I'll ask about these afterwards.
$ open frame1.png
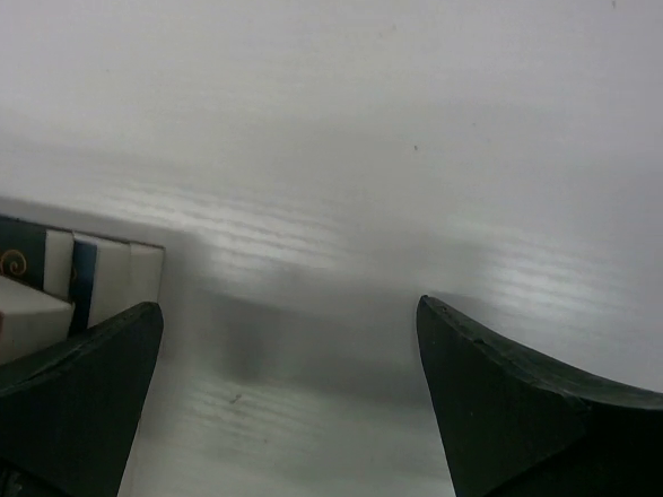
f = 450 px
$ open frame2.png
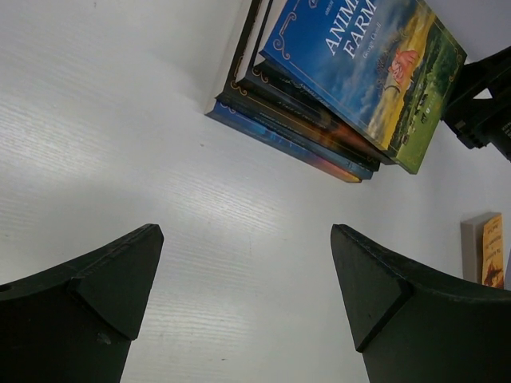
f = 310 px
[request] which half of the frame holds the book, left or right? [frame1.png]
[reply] Left
